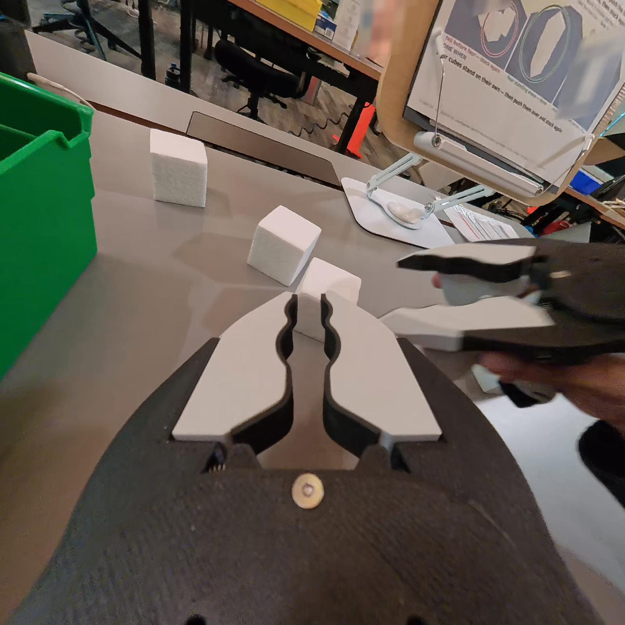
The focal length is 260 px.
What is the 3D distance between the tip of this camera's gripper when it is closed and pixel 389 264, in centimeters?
26.1

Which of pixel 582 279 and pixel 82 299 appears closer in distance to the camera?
pixel 582 279

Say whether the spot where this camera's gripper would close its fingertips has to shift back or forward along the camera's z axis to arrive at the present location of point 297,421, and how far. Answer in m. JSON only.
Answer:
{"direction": "forward", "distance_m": 0.046}

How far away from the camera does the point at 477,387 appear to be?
286 millimetres

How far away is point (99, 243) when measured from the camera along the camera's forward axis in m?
0.22

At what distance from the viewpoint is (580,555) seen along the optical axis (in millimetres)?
211

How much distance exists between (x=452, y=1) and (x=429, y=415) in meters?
0.39

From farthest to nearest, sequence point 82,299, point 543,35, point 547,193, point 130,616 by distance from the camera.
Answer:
point 547,193, point 543,35, point 82,299, point 130,616

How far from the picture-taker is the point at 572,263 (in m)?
0.15

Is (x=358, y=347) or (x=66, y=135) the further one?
(x=66, y=135)

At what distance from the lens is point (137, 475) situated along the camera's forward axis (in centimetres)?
5.6

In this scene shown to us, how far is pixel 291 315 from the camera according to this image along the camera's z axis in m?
0.11

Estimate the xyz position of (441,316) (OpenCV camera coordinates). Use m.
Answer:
(0.078, 0.002, 0.157)

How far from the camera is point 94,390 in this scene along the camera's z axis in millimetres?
156

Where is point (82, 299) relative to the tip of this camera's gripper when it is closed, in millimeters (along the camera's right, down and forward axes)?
(-160, 0, 40)

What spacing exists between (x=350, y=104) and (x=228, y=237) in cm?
535.9

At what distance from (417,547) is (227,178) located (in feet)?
1.31

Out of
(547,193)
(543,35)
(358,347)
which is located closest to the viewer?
(358,347)

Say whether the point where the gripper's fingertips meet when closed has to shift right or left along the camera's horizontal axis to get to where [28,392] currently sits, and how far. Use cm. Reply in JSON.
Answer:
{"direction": "left", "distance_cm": 15.4}

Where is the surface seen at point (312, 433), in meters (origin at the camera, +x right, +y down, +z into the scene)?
(0.000, 0.088, 0.190)

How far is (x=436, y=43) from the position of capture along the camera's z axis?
26.1cm

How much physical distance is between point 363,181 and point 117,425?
1.805 feet

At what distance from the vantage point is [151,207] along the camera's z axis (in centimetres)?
26.3

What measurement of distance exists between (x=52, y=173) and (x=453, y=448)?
0.20 m

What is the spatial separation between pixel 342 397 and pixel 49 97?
0.21 metres

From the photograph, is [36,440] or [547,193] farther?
[547,193]

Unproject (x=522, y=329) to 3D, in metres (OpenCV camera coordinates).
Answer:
(0.108, 0.009, 0.135)
